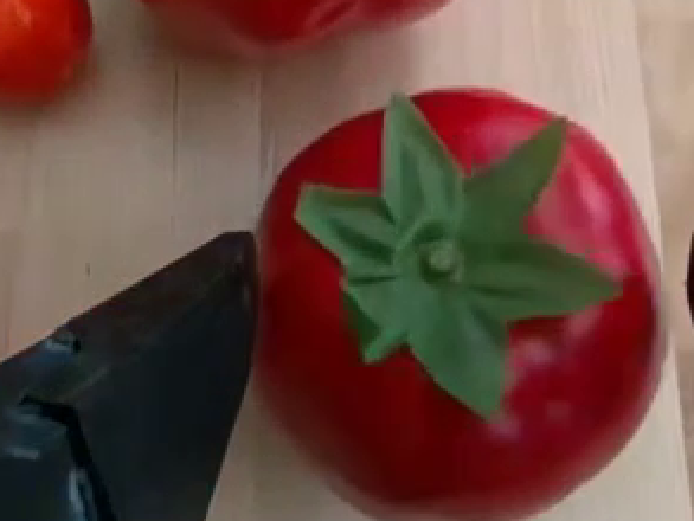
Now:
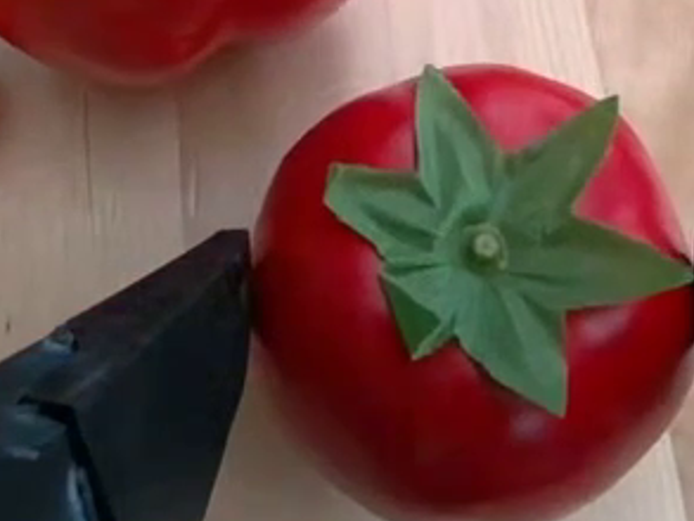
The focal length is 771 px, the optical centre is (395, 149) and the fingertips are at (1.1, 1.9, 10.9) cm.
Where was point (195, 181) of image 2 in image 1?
[273, 154]
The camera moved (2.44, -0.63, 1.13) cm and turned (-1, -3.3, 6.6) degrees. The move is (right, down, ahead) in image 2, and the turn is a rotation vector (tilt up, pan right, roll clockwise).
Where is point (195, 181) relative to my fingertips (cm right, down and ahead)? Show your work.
Same point in image 1: (273, 154)
Lens distortion: small
With the camera's turn undone = (273, 154) rotated by (1, 3.3, -6.6) degrees = (319, 152)
Disparity in x = 319 - 195 = 124 px
Pixels from centre = 319 - 395 = -76 px
Depth = (focal length * move right - pixels from centre * move ahead) / disparity = (771 * 2.44 - (-76) * 1.13) / 124 = (1881.24 - (-85.88)) / 124 = 1967.12 / 124 = 15.9 cm
Right of the camera = (x - centre x) * depth / focal length = (195 - 395) * 15.9 / 771 = -4.1 cm
Down from the camera = (y - centre y) * depth / focal length = (181 - 149) * 15.9 / 771 = 0.7 cm
From the fingertips = (right, down, depth) - fingertips = (-4.1, 0.7, 15.9) - (1.1, 1.9, 10.9) = (-5.2, -1.2, 5.0) cm
Is that point where the fingertips would close? no
